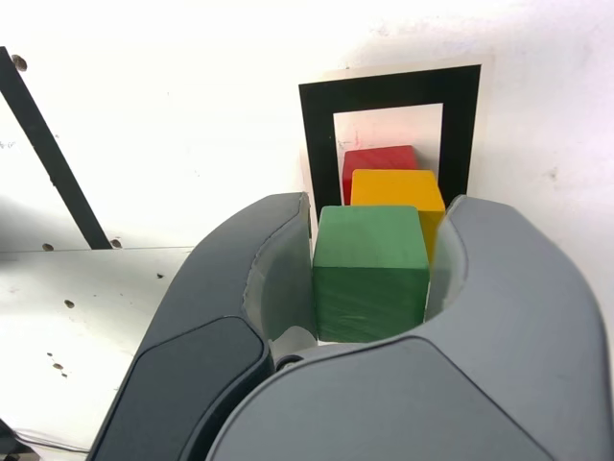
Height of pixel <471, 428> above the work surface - 190 millimeters
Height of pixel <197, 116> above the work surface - 0 millimeters
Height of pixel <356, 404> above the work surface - 188 millimeters
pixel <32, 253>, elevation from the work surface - 0 millimeters
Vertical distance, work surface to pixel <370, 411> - 189 millimeters
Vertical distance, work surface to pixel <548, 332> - 173 millimeters
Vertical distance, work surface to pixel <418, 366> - 181 millimeters
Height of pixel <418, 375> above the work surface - 183 millimeters
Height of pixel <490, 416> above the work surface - 188 millimeters
